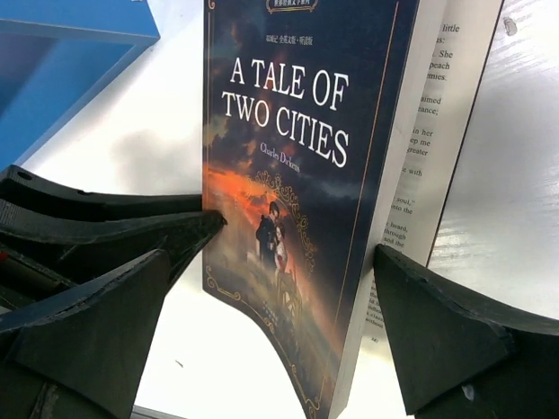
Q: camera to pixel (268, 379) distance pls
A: About 284 mm from the camera.
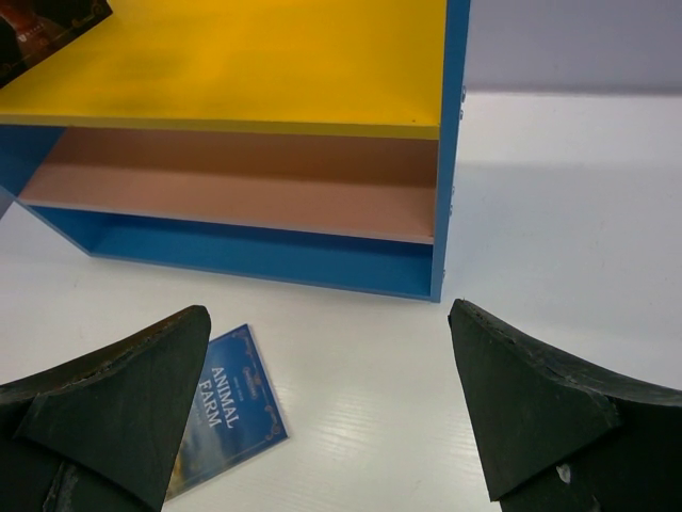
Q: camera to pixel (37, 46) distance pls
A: About 369 mm from the camera.
